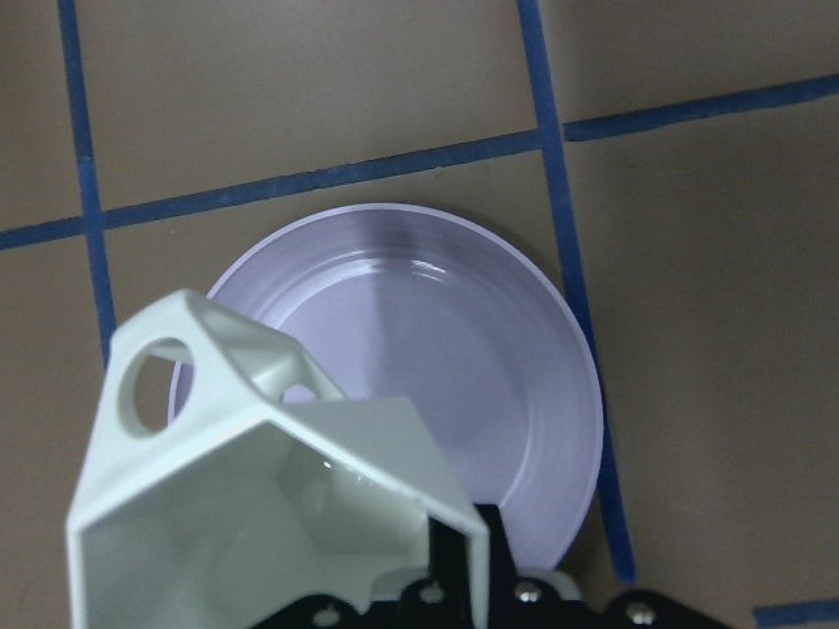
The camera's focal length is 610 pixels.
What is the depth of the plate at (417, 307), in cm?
27.1
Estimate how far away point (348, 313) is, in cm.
29.6
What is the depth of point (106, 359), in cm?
31.3
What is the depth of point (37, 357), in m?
0.319
